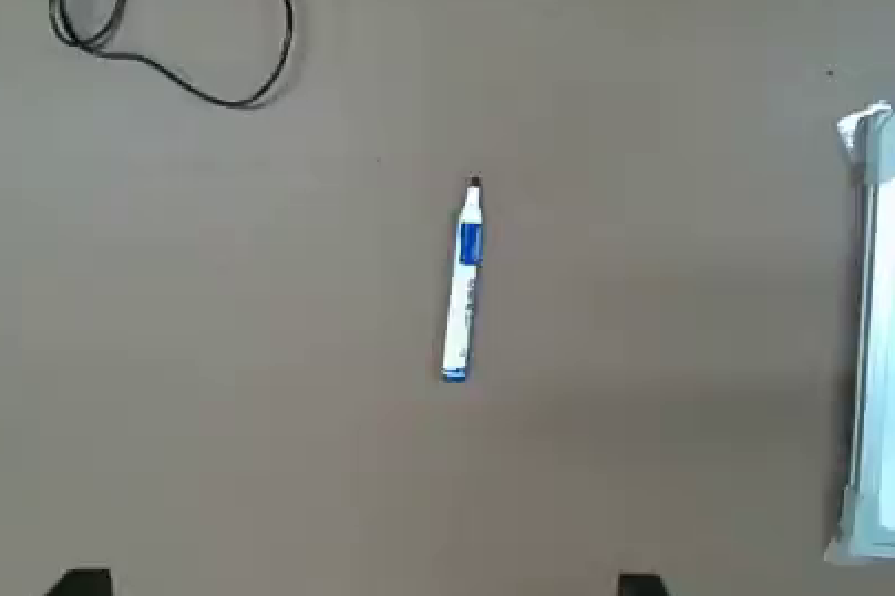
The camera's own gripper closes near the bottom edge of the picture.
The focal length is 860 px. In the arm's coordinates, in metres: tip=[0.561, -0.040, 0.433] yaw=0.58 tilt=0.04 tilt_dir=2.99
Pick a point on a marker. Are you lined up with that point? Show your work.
Marker: at (468, 227)
Spot straight below the gripper: (434, 318)
Error right in the image ≈ 0.023 m
Error up in the image ≈ 0.062 m
Image right, in the arm's axes = (cos(yaw), sin(yaw)) = (cos(0.58), sin(0.58)) = (0.836, 0.548)
Image up, in the arm's axes = (-sin(yaw), cos(yaw)) = (-0.548, 0.836)
Move = error right × image right + error up × image up = 0.023 × (0.836, 0.548) + 0.062 × (-0.548, 0.836) = (-0.015, 0.064) m
Goal = tip + move = (0.561, -0.040) + (-0.015, 0.064) = (0.546, 0.024) m
Distance to move = √((-0.015)² + 0.064²) = 0.066 m
Lined up (within 0.02 m)? 0.066 ≥ 0.02, so no
